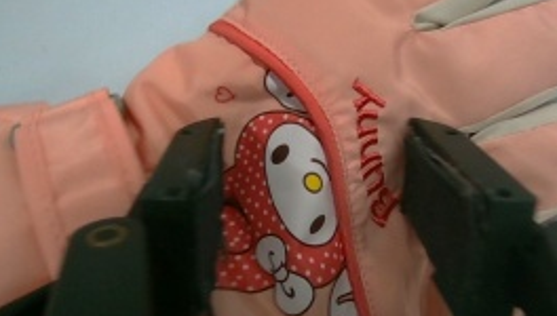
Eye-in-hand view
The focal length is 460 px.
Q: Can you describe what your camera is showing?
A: A pink padded glove with a cartoon bunny character and red lettering lies on a pale surface, with my two dark gripper jaws in front of it.
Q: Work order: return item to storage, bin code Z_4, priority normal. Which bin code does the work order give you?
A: Bin code Z_4
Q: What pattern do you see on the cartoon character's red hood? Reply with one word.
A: Dots
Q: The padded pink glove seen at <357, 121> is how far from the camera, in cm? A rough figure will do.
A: 9 cm.
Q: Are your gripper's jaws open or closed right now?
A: They are open, with a wide gap between them.
